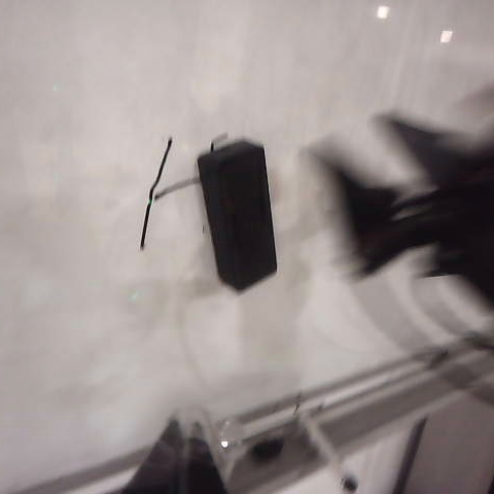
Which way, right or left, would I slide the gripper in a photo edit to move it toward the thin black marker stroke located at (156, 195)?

left

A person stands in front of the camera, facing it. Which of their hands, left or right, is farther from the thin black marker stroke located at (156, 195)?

left

